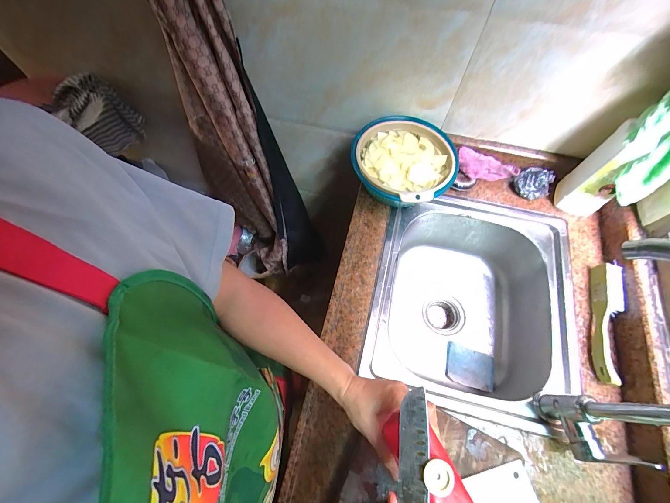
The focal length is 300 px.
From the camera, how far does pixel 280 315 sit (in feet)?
1.347

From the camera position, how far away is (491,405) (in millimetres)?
527

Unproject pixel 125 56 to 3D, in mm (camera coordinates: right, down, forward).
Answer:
(-507, -473, 719)

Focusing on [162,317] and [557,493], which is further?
[557,493]

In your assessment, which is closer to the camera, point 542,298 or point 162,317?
point 162,317

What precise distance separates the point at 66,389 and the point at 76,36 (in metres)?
0.904

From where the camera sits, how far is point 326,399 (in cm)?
52.6

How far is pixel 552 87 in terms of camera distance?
0.551 meters

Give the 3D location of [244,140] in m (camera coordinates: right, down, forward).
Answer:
(-0.214, -0.262, 0.703)

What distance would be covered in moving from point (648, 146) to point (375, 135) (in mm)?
477

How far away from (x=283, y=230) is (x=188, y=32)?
514 millimetres

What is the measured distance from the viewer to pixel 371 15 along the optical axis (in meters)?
0.496

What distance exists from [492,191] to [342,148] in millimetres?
399

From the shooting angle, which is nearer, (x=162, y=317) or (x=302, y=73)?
(x=162, y=317)

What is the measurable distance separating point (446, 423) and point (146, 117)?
1090 millimetres

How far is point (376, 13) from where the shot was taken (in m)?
0.491

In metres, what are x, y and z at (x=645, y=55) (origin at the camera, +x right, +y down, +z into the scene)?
(0.501, -0.316, 0.479)

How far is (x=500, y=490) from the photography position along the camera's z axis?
17.33 inches

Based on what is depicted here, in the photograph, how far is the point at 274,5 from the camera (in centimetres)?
53.2

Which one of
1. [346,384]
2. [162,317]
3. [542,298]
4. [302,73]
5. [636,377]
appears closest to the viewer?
[162,317]

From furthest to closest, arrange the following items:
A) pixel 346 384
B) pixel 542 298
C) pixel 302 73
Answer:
1. pixel 542 298
2. pixel 302 73
3. pixel 346 384

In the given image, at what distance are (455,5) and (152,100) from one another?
2.646 feet

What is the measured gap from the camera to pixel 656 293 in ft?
1.772
